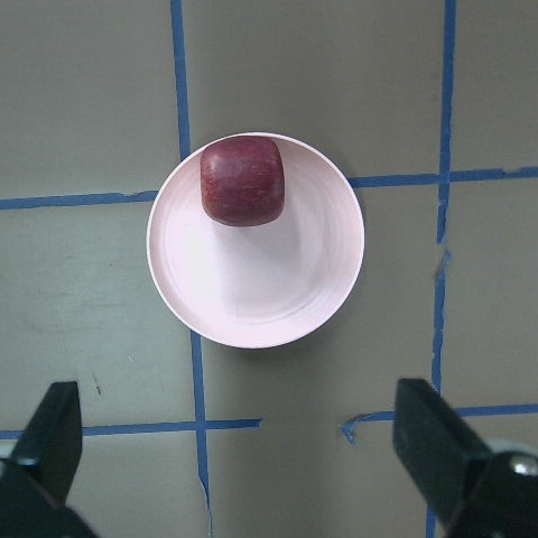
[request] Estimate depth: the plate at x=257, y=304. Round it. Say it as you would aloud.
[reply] Fifty-one centimetres
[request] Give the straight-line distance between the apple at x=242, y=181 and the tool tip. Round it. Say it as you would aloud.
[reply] Twenty-seven centimetres
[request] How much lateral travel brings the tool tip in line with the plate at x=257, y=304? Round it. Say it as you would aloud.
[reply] Right by four centimetres
